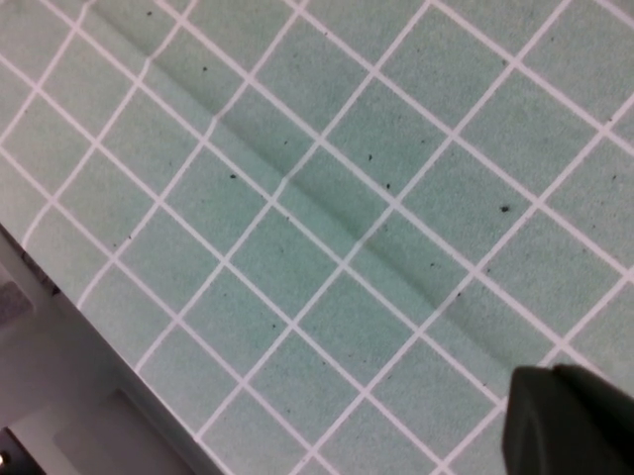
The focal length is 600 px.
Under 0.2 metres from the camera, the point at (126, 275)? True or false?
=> false
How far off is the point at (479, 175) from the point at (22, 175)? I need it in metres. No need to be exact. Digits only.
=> 0.24
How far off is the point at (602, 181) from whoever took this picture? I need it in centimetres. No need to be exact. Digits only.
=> 25
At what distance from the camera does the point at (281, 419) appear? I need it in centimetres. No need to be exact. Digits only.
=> 29
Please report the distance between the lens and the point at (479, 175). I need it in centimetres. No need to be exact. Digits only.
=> 26
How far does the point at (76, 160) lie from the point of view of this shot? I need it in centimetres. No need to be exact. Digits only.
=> 31
